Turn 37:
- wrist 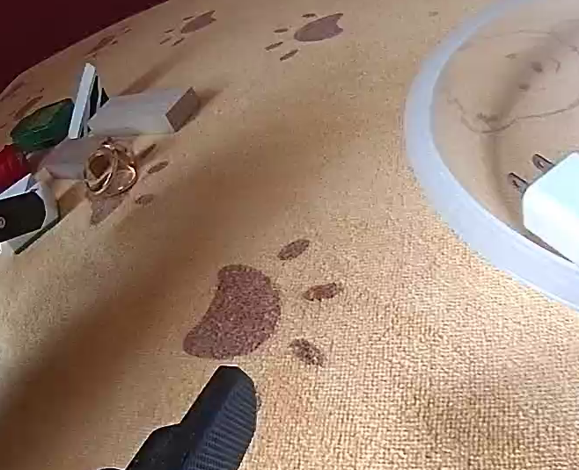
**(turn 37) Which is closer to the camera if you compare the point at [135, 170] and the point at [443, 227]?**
The point at [443, 227].

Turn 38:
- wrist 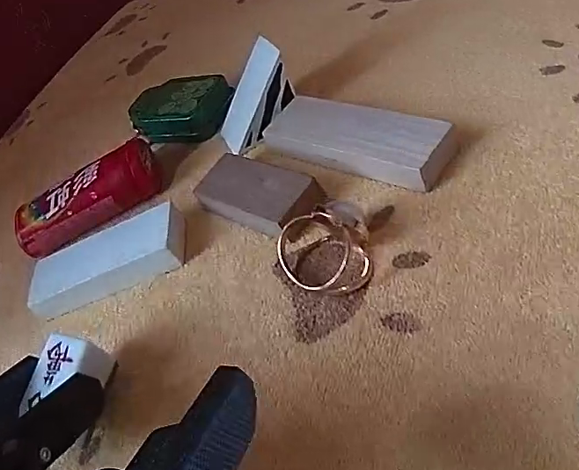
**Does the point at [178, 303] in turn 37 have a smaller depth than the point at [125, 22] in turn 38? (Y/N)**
Y.

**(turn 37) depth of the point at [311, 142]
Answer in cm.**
26 centimeters.

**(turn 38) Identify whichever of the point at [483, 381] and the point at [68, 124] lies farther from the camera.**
The point at [68, 124].

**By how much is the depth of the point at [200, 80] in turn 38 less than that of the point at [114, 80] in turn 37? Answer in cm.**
14 centimeters.

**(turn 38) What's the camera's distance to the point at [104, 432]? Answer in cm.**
20 centimeters.

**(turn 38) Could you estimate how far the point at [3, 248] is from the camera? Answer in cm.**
33 centimeters.

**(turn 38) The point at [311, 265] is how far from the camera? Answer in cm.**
21 centimeters.

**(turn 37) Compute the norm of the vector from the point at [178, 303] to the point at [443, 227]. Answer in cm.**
11 centimeters.

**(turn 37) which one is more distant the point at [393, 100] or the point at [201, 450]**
The point at [393, 100].

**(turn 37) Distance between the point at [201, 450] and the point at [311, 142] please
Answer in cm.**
19 centimeters.

